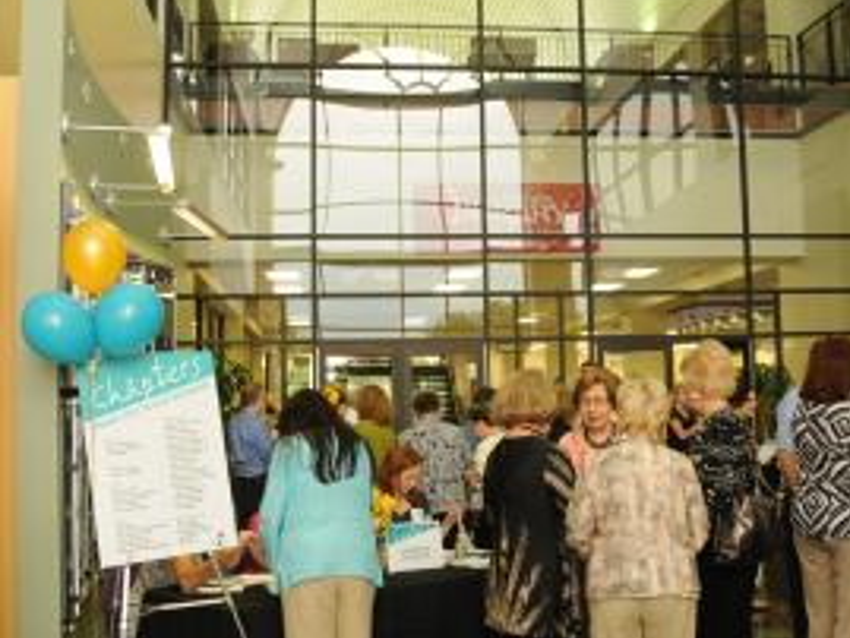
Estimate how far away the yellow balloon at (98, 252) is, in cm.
436.7
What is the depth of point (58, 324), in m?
4.176
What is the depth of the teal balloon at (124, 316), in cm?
423.0
